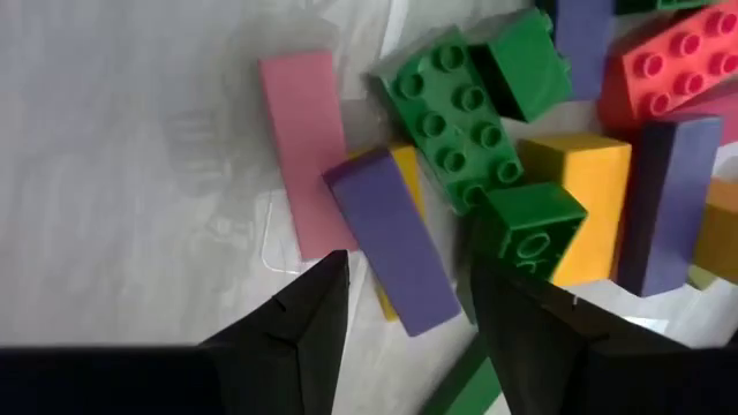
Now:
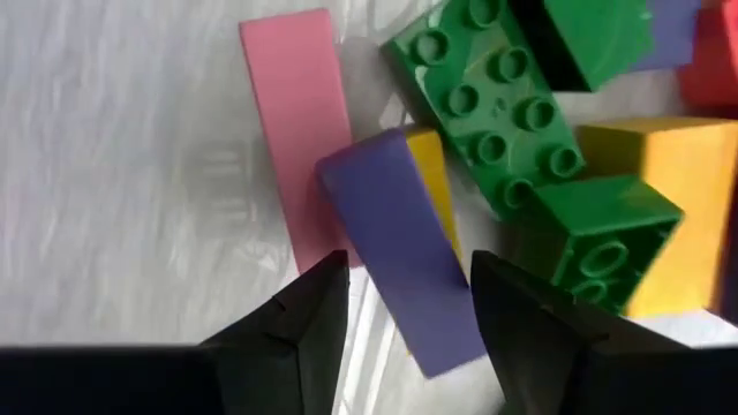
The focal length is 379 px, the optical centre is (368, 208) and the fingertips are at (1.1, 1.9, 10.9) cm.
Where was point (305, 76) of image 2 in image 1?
[311, 103]
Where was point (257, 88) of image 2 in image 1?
[273, 112]
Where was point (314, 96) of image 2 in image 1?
[318, 118]
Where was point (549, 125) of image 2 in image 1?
[497, 144]
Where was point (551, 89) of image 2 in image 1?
[499, 115]
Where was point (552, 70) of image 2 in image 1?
[501, 104]
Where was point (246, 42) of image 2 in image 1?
[263, 76]
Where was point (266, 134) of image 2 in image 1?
[279, 145]
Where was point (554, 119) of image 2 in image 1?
[501, 140]
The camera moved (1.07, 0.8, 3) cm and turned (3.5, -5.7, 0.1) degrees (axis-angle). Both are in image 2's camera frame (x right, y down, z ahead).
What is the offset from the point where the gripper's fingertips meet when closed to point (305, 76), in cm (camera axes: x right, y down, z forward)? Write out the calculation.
Same point in image 1: (311, 103)
Lens distortion: small
With the camera's turn undone = (311, 103) rotated by (-3.5, 5.7, -0.1) degrees = (350, 129)
Shift in y = 129 - 76 = 53 px
Pixels from centre = 129 - 208 = -79 px
Depth = (focal length · move down - pixels from centre · move ahead) / shift = (379 · 0.8 - (-79) · 3) / 53 = (303.2 - (-237)) / 53 = 540.2 / 53 = 10.2 cm
Right of the camera = (x - centre x) · depth / focal length = (305 - 368) · 10.2 / 379 = -1.7 cm
Down from the camera = (y - centre y) · depth / focal length = (76 - 208) · 10.2 / 379 = -3.6 cm
From the fingertips = (right, down, depth) - fingertips = (-1.7, -3.6, 10.2) - (1.1, 1.9, 10.9) = (-2.8, -5.5, -0.7) cm
Would closing now pinch that exact spot? no
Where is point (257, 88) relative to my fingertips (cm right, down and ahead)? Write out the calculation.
Same point in image 1: (273, 112)
Lens distortion: small
With the camera's turn undone = (273, 112) rotated by (-3.5, 5.7, -0.1) degrees = (313, 138)
Shift in x = 313 - 257 = 56 px
Pixels from centre = 313 - 368 = -55 px
Depth = (focal length · move right - pixels from centre · move ahead) / shift = (379 · 1.07 - (-55) · 3) / 56 = (405.53 - (-165)) / 56 = 570.53 / 56 = 10.2 cm
Right of the camera = (x - centre x) · depth / focal length = (257 - 368) · 10.2 / 379 = -3.0 cm
Down from the camera = (y - centre y) · depth / focal length = (88 - 208) · 10.2 / 379 = -3.2 cm
From the fingertips = (right, down, depth) - fingertips = (-3.0, -3.2, 10.2) - (1.1, 1.9, 10.9) = (-4.1, -5.1, -0.7) cm
Would closing now pinch that exact spot? no
